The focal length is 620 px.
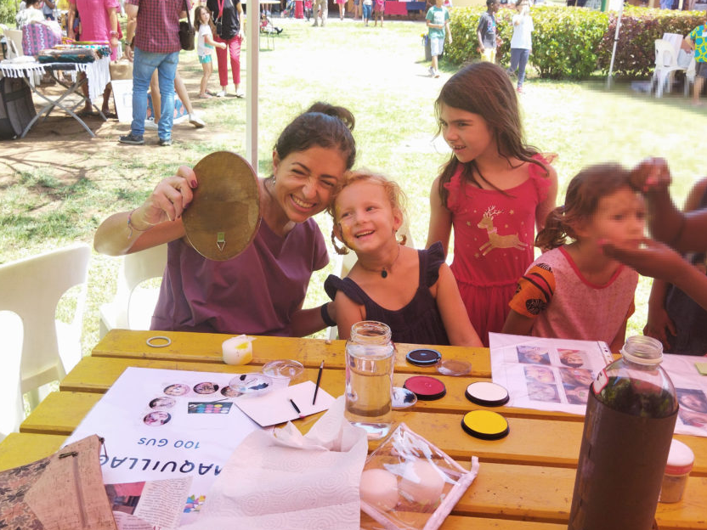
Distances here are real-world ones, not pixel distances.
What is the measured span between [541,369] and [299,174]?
2.78ft

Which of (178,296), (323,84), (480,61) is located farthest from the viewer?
(323,84)

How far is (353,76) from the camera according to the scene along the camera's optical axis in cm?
1230

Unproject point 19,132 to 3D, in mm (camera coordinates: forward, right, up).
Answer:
(7221, -3778, 1507)

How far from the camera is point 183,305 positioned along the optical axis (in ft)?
6.28

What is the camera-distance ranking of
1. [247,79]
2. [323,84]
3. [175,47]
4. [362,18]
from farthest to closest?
[362,18] > [323,84] > [175,47] > [247,79]

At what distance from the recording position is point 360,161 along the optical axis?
20.9ft

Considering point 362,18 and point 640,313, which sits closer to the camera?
point 640,313

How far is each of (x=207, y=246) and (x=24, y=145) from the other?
6533 mm

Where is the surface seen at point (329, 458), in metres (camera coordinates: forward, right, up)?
(1.08, -0.04, -0.34)

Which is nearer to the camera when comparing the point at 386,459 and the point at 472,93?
the point at 386,459

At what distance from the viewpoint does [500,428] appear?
4.10 feet

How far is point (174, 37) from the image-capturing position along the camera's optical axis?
6.18m

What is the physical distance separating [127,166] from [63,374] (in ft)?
15.1

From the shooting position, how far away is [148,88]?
662 cm

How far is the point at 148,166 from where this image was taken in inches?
248

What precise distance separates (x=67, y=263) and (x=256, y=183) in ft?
3.19

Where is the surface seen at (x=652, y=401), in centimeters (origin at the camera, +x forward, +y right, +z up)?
(82, 40, -18)

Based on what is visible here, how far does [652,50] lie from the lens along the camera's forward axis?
0.71m

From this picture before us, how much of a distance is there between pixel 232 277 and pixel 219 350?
1.11ft

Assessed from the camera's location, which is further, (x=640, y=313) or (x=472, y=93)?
(x=640, y=313)

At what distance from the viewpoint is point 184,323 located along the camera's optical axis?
1.90m

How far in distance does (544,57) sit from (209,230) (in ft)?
19.1
